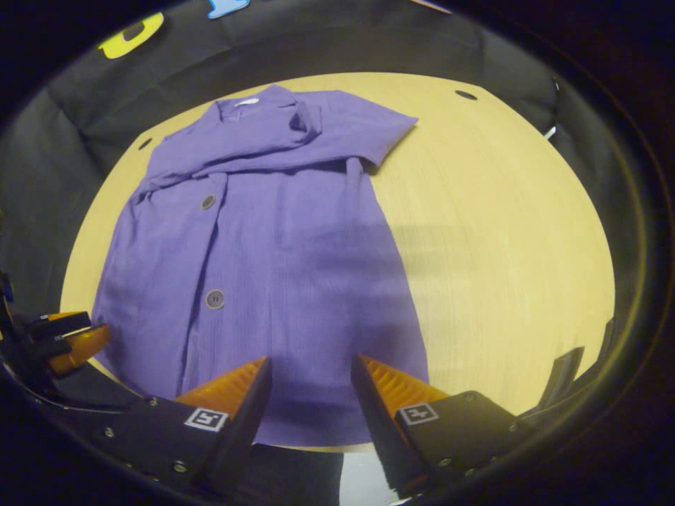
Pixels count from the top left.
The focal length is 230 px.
Prompt: Distance from the spot at pixel 245,202 to the spot at pixel 160,220? I need it in cm.
Response: 12 cm

Prompt: Note to self: check how much farther the spot at pixel 383,384 is from the camera than the spot at pixel 241,413. I need it in cm.
Response: 3 cm

Prompt: Distance, the spot at pixel 328,173 to the spot at pixel 284,374? I need it in cm.
Response: 21 cm

Prompt: I'm trying to tell which is farther from the camera, the spot at pixel 233,102 or the spot at pixel 160,220.
Response: the spot at pixel 233,102

Prompt: Estimate the distance that separates the spot at pixel 241,413 and the spot at pixel 233,102. I need it in cm.
Response: 58 cm

Prompt: Depth reading at the spot at pixel 328,173? I need it in cm.
Response: 22 cm

